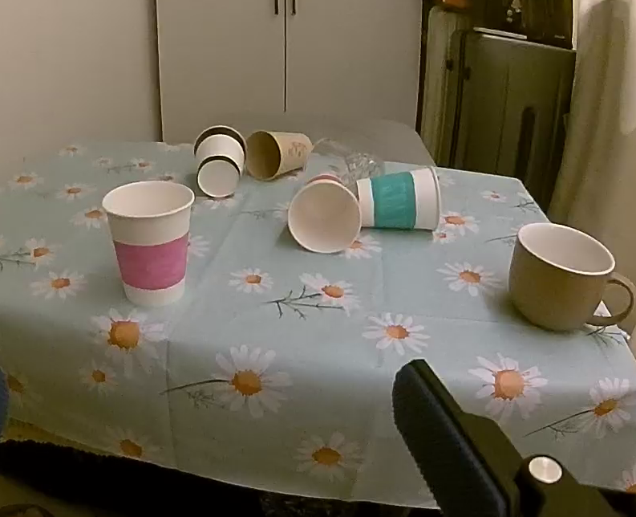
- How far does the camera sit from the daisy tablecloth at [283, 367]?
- It's about 35.9 centimeters away.
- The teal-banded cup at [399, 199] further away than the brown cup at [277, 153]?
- no
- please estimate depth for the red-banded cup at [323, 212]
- It's roughly 49.4 centimeters from the lens.
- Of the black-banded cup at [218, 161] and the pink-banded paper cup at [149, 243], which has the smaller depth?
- The pink-banded paper cup is nearer the lens.
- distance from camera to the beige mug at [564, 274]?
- Its depth is about 37.3 centimeters.
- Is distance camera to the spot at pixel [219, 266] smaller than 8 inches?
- no
